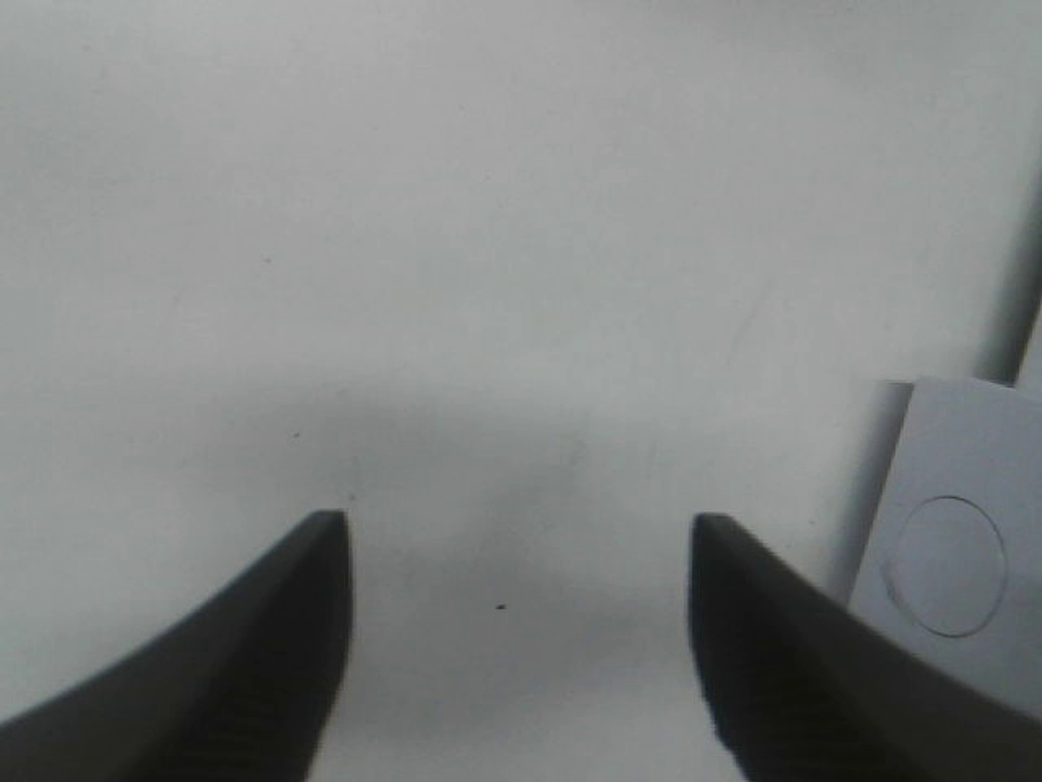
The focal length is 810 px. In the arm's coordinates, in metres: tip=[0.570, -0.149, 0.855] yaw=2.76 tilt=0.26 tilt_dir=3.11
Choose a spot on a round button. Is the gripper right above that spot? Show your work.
Round button: pixel (946, 569)
Going straight down, the gripper lands at: (425, 380)
Offset right in the image ≈ 0.127 m
Offset up in the image ≈ -0.045 m
Image right, in the arm's axes = (cos(yaw), sin(yaw)) = (cos(2.76), sin(2.76)) = (-0.928, 0.372)
Image up, in the arm's axes = (-sin(yaw), cos(yaw)) = (-0.372, -0.928)
Move = offset right × image right + offset up × image up = 0.127 × (-0.928, 0.372) + (-0.045) × (-0.372, -0.928) = (-0.101, 0.089) m
Target = tip + move = (0.570, -0.149) + (-0.101, 0.089) = (0.469, -0.060) m
Distance to move = √((-0.101)² + 0.089²) = 0.135 m
Lined up (within 0.02 m)? 0.135 ≥ 0.02, so no
